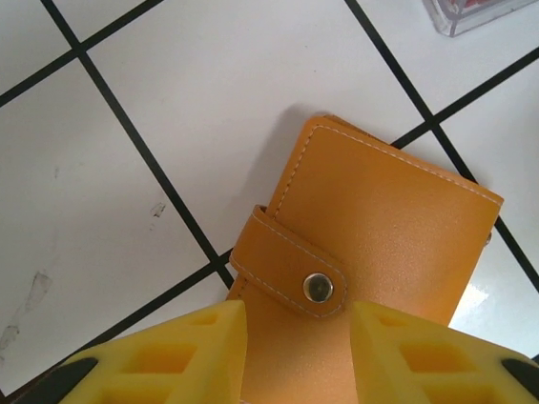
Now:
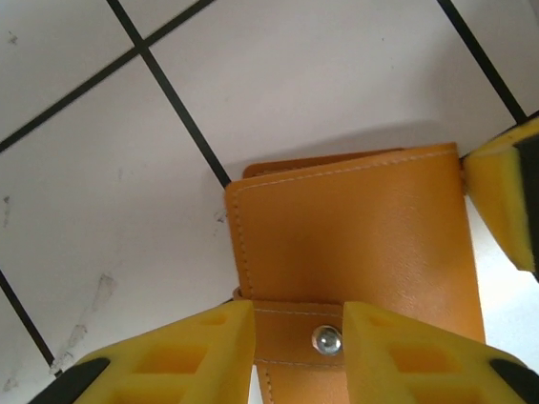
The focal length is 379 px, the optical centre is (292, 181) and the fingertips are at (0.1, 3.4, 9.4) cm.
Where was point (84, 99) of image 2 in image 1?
[20, 100]
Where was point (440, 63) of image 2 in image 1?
[358, 69]
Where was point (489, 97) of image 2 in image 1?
[401, 98]
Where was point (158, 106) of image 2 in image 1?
[96, 107]
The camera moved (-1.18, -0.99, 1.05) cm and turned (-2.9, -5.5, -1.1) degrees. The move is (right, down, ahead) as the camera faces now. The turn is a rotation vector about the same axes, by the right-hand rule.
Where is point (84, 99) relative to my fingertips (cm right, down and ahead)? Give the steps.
Same point in image 1: (20, 100)
Lens distortion: small
Corrected for the turn = (20, 100) rotated by (2.9, 5.5, 1.1) degrees = (71, 81)
Disparity in y = 81 − 99 = -18 px
Pixels from centre = 81 − 181 = -100 px
Depth = (focal length × move down − pixels from centre × move ahead) / disparity = (379 × (-0.99) − (-100) × 1.05) / (-18) = (-375.21 − (-105)) / (-18) = -270.21 / (-18) = 15.0 cm
Right of the camera ≈ -8.4 cm
Down from the camera ≈ -3.3 cm
Offset = (right, down, depth) − fingertips = (-8.4, -3.3, 15.0) − (0.1, 3.4, 9.4) = (-8.5, -6.7, 5.6) cm
If I closed now, would that point be between the fingertips? no
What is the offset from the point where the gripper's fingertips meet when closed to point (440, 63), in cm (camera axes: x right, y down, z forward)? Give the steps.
Same point in image 1: (358, 69)
Lens distortion: small
Corrected for the turn = (358, 69) rotated by (2.9, 5.5, 1.1) degrees = (400, 47)
Disparity in x = 400 − 440 = -40 px
Pixels from centre = 400 − 292 = 108 px
Depth = (focal length × move right − pixels from centre × move ahead) / disparity = (379 × (-1.18) − 108 × 1.05) / (-40) = (-447.22 − 113.4) / (-40) = -560.62 / (-40) = 14.0 cm
Right of the camera = (x − centre x) × depth / focal length = (440 − 292) × 14.0 / 379 = 5.5 cm
Down from the camera = (y − centre y) × depth / focal length = (63 − 181) × 14.0 / 379 = -4.4 cm
Offset = (right, down, depth) − fingertips = (5.5, -4.4, 14.0) − (0.1, 3.4, 9.4) = (5.4, -7.8, 4.6) cm
If I closed now, would that point be between the fingertips? no
